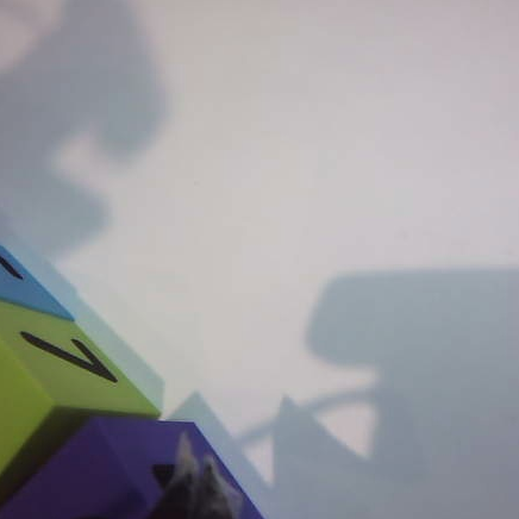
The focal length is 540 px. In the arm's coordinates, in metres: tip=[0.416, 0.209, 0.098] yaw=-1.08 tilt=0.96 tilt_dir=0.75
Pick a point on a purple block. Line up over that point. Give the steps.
Purple block: at (98, 491)
Spot straight below the gripper: (295, 473)
Gap right in the image ≈ -0.029 m
Gap up in the image ≈ -0.005 m
Image right, in the arm's axes = (cos(yaw), sin(yaw)) = (cos(-1.08), sin(-1.08)) = (0.471, -0.882)
Image up, in the arm's axes = (-sin(yaw), cos(yaw)) = (0.882, 0.471)
Move = gap right · image right + gap up · image up = -0.029 · (0.471, -0.882) + (-0.005) · (0.882, 0.471) = (-0.018, 0.023) m
New position = tip + move = (0.416, 0.209) + (-0.018, 0.023) = (0.398, 0.232) m
Length of the move = √((-0.018)² + 0.023²) = 0.029 m
Lined up already (within 0.02 m)? 0.029 ≥ 0.02, so no
